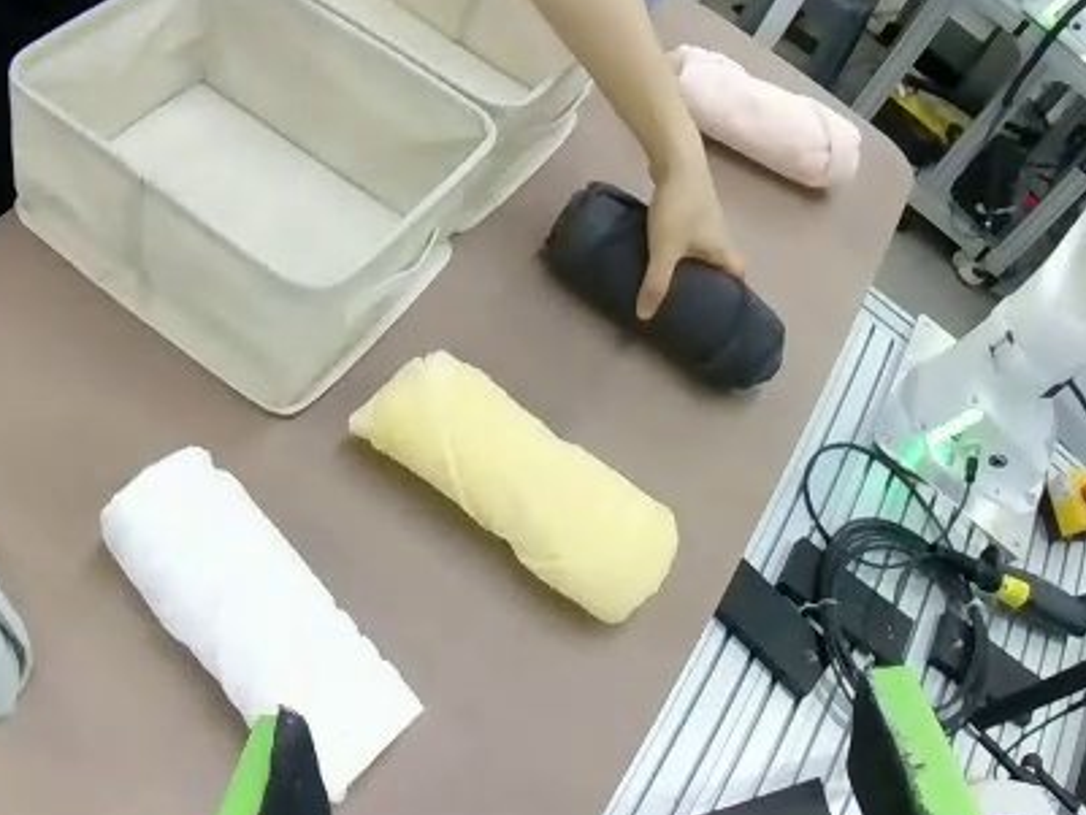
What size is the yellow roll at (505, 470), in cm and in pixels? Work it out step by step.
True size ≈ 21.3 cm
Endpoints: (389, 385), (659, 584)
Size in the image = √((659 − 389)² + (584 − 385)²) = 335 px
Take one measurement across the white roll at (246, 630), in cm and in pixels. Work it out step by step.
True size ≈ 8.1 cm
Endpoints: (204, 666), (314, 574)
Size in the image = √((314 − 204)² + (666 − 574)²) = 143 px
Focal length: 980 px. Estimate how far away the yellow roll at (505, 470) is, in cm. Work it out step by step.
Depth = focal length × true size ÷ size in the image = 980 × 21.3 ÷ 335 = 62.3 cm
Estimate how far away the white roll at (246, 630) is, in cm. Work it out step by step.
Depth = focal length × true size ÷ size in the image = 980 × 8.1 ÷ 143 = 55.5 cm
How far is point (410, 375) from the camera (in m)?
0.625
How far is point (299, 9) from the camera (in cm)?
66.7
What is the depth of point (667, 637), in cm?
66.8
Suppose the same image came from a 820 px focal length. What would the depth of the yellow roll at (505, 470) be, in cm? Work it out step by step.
Depth = focal length × true size ÷ size in the image = 820 × 21.3 ÷ 335 = 52.1 cm
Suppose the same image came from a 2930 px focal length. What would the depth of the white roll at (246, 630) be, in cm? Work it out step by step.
Depth = focal length × true size ÷ size in the image = 2930 × 8.1 ÷ 143 = 166.0 cm
